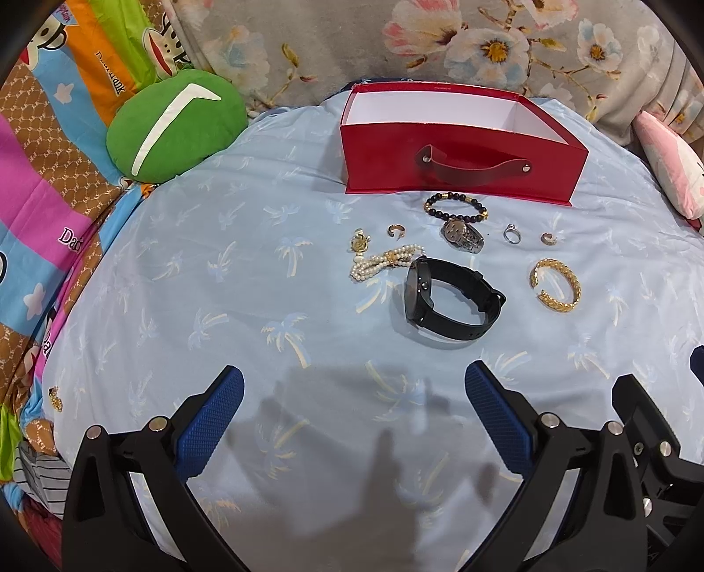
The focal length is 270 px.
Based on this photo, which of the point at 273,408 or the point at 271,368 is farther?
the point at 271,368

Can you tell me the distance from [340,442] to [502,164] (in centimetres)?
31.4

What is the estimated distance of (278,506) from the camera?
0.136 metres

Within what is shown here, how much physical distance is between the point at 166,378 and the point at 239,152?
0.456 meters

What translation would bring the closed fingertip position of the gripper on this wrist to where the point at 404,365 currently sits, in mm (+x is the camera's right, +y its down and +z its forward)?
(39, 24, 61)

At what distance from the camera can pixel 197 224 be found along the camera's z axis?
0.342 m

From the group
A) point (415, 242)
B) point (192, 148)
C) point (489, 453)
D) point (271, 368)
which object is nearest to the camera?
point (489, 453)

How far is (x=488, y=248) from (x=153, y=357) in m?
0.361

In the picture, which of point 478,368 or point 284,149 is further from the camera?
point 284,149

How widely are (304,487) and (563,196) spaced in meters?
0.443

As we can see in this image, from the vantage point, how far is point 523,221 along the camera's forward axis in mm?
269

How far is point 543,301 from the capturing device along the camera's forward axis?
0.671ft

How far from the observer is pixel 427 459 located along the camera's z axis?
0.149m

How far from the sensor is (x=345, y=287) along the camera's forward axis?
242mm

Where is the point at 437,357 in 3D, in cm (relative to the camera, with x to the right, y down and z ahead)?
(6.4, 5.4, 19.2)

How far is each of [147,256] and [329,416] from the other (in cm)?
34.7

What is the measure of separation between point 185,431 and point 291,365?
0.142 metres

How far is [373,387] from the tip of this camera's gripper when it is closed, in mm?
68

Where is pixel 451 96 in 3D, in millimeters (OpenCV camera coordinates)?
(185, -352, 390)

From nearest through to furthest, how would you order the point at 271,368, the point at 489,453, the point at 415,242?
the point at 489,453
the point at 271,368
the point at 415,242

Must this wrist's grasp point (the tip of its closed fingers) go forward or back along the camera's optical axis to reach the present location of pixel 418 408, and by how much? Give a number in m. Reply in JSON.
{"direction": "forward", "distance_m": 0.041}

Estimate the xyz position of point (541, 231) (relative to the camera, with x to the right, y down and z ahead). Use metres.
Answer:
(0.223, -0.063, 0.257)

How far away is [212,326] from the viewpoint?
0.233 metres

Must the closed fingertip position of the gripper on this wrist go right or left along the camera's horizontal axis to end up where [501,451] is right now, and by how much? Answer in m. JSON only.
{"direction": "right", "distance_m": 0.052}

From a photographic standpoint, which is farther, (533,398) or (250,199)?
(250,199)

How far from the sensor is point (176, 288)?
268 millimetres

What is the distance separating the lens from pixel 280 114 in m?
0.543
